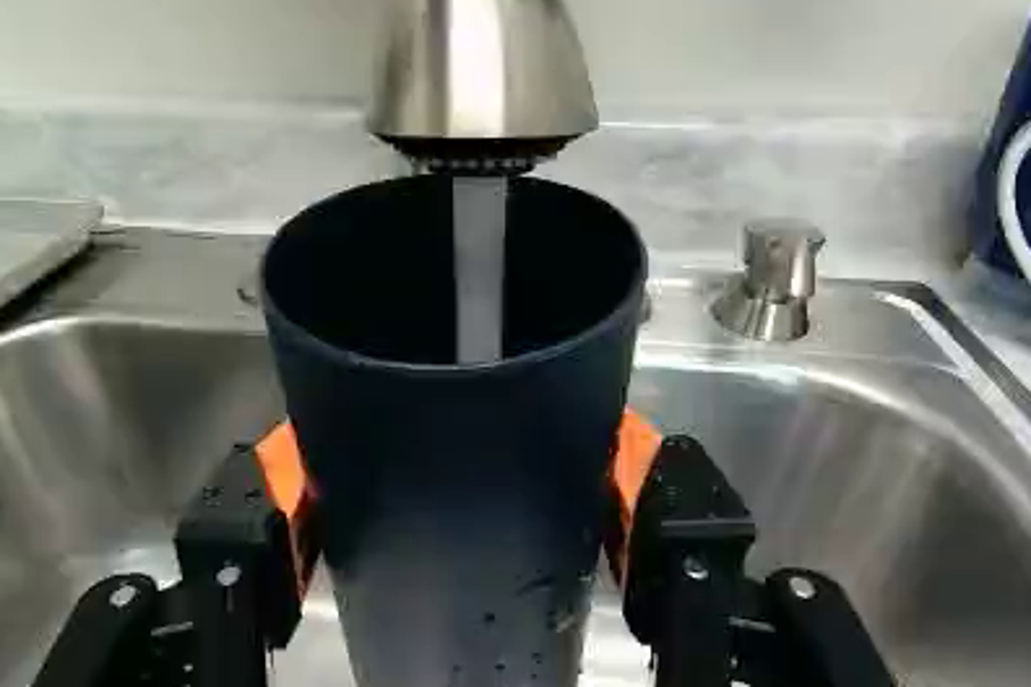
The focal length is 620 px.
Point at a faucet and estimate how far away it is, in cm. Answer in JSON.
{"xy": [764, 303], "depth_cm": 35.3}
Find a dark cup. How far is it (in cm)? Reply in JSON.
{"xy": [459, 474], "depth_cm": 10.2}
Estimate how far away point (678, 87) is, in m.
0.413
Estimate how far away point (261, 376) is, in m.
0.381
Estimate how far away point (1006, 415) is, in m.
0.299
